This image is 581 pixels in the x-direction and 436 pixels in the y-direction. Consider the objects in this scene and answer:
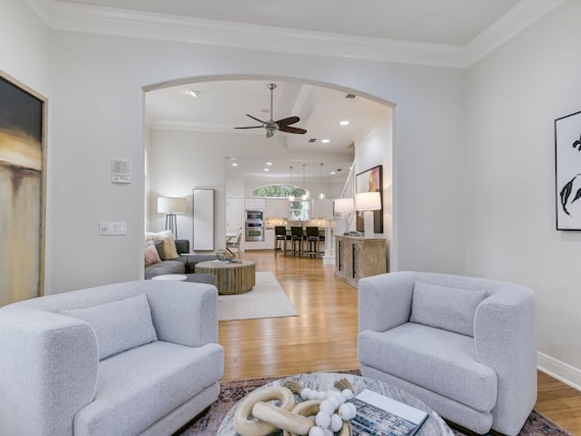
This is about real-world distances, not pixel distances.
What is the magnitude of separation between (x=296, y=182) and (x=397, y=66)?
10072mm

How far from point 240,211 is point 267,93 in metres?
7.99

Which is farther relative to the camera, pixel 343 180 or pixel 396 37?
pixel 343 180

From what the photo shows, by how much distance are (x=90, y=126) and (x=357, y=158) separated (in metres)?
5.04

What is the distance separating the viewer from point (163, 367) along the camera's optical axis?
5.77 feet

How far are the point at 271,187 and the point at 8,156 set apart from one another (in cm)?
1142

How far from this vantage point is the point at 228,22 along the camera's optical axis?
298 centimetres

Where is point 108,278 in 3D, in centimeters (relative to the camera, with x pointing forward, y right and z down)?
(283, -153, 51)

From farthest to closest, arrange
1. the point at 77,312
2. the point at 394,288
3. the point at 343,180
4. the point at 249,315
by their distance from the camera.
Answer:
the point at 343,180 > the point at 249,315 > the point at 394,288 > the point at 77,312

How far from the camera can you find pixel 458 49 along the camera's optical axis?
3.32 meters

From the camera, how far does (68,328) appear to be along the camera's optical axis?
1.44m

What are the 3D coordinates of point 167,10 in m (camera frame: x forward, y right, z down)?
(2.83, -1.04, -1.76)

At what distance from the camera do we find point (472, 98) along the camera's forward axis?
3317 millimetres

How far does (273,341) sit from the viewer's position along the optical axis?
3343 mm

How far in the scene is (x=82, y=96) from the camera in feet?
9.24

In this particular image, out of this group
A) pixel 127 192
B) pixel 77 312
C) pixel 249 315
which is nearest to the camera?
pixel 77 312

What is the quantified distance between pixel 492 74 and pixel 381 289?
7.90 ft

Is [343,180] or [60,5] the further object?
[343,180]

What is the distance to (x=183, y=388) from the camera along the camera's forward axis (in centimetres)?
176

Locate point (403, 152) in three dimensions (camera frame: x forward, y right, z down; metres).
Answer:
(3.28, 1.16, -0.67)

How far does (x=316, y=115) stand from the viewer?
5288 mm

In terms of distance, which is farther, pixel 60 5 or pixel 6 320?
pixel 60 5

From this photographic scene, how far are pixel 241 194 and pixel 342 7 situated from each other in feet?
34.2
